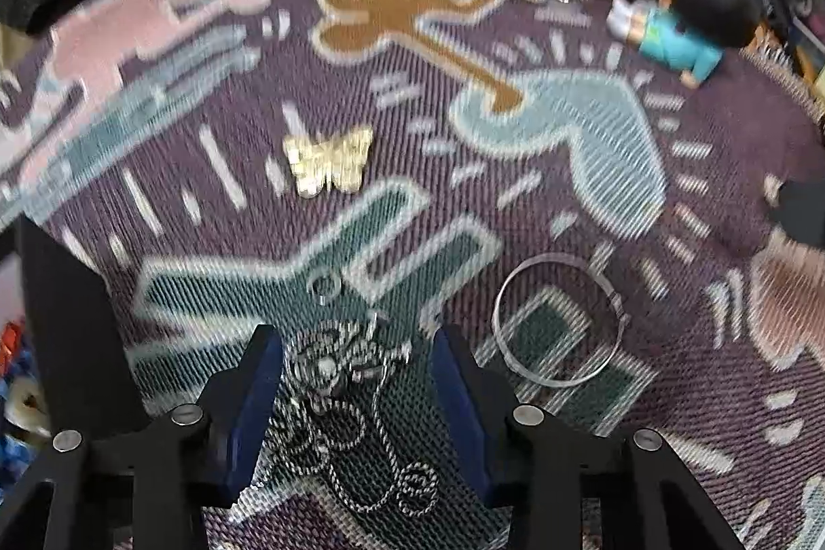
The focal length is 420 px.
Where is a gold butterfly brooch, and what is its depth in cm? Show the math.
Position in the image: (330, 163)
Edge pixels: (291, 168), (367, 158)
Size in pixels = √((367 − 291)² + (168 − 158)²) = 77 px
True size ≈ 3.4 cm
Distance from the camera = focal length × true size ÷ size in pixels = 420 × 3.4 ÷ 77 = 18.5 cm
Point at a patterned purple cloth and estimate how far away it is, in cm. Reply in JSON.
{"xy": [522, 135], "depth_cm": 18.2}
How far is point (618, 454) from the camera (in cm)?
6.1
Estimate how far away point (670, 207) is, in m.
0.151
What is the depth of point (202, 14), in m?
0.287
